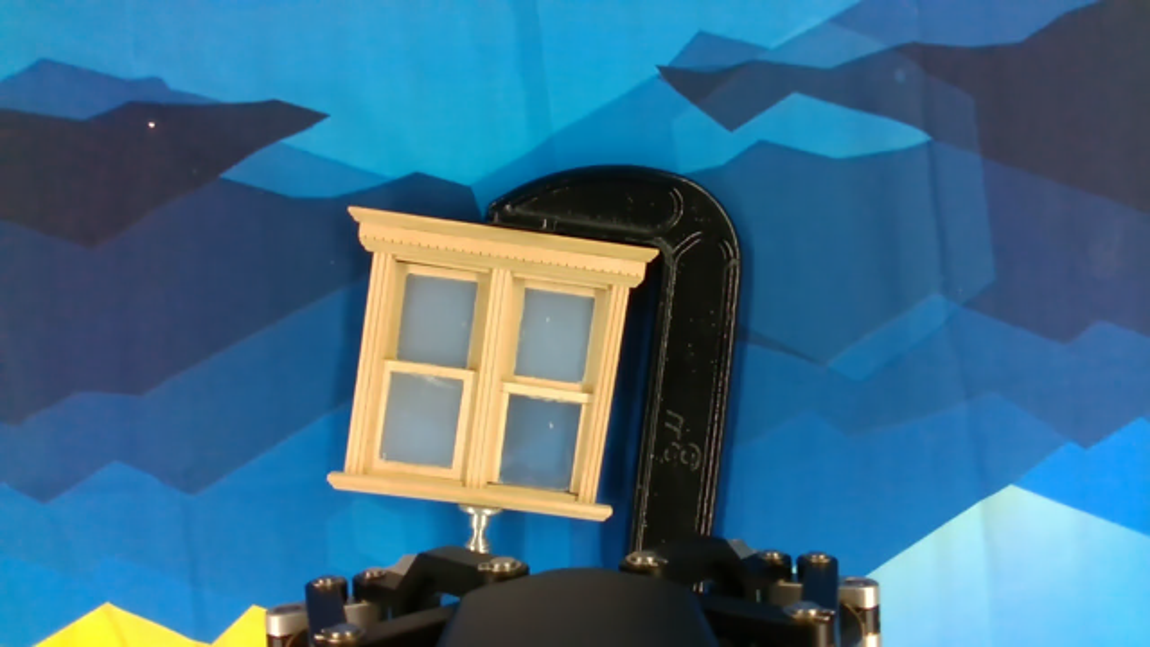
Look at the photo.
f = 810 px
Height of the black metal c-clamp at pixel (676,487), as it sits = 2.0 centimetres
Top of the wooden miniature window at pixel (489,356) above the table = 2.0 centimetres
